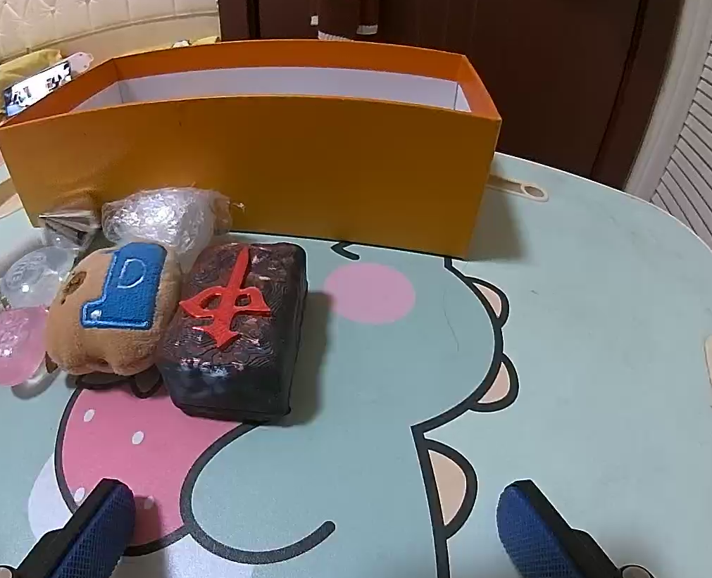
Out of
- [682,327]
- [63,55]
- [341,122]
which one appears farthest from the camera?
[63,55]

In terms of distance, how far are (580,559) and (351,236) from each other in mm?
151

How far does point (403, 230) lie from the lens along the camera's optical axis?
0.597ft

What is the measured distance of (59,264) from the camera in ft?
0.53

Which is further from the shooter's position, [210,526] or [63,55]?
[63,55]

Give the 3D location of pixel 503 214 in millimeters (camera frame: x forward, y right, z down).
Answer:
(222, 79, -42)

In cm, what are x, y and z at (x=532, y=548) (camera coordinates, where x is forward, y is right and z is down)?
(8.1, 4.3, 5.7)

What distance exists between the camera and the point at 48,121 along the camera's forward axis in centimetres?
15.2

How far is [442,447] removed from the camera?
12.1 cm

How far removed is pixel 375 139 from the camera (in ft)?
0.50

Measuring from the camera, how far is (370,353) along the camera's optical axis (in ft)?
0.48

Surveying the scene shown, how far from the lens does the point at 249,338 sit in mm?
112

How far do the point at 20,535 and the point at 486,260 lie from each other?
209 mm

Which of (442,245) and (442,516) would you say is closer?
(442,516)

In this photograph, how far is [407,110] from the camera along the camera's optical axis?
0.14 m

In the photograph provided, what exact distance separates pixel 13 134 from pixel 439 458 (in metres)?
0.24

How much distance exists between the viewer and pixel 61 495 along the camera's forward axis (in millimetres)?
95

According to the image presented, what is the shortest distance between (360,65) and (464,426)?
21.6 cm

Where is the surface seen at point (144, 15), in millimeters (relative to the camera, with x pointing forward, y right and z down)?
(666, -394, -574)

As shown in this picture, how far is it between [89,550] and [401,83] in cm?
27.1

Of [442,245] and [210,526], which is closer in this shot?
[210,526]

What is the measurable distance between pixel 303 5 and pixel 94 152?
2.147 ft

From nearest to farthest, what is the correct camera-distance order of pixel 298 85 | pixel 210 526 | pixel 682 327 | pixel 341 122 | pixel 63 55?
pixel 210 526 < pixel 341 122 < pixel 682 327 < pixel 298 85 < pixel 63 55
